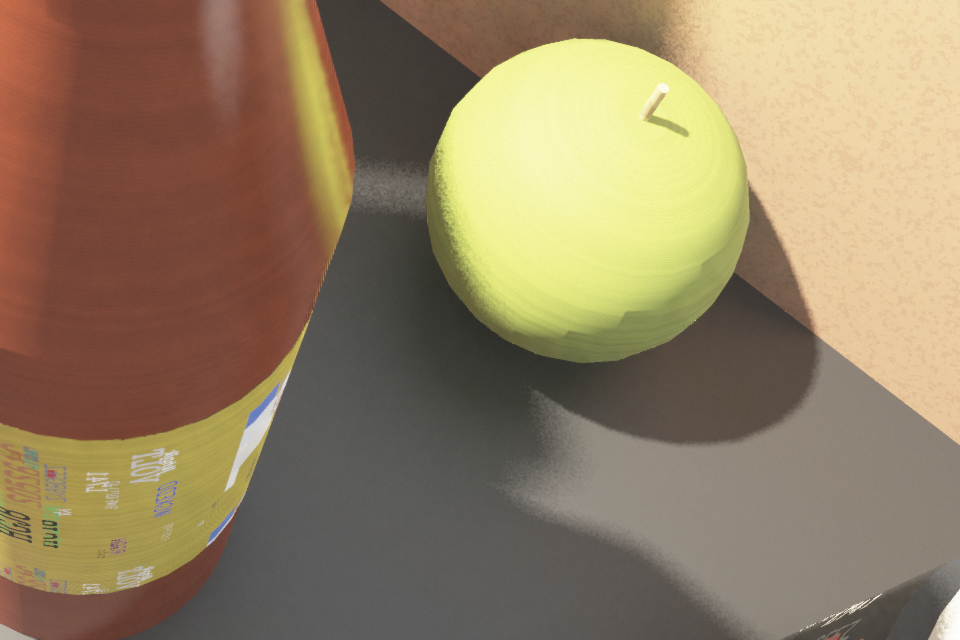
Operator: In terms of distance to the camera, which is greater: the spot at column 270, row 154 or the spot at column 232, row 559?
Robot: spot at column 232, row 559
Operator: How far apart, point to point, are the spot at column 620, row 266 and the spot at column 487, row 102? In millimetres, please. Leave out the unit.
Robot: 47
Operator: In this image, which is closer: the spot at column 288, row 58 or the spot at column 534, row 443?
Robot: spot at column 288, row 58
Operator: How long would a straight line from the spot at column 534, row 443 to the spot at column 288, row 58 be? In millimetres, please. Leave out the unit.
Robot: 190
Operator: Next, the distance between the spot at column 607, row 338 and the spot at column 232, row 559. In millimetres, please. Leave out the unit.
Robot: 94
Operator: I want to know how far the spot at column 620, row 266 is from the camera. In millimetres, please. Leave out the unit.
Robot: 263
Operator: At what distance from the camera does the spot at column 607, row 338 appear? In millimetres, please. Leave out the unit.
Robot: 276
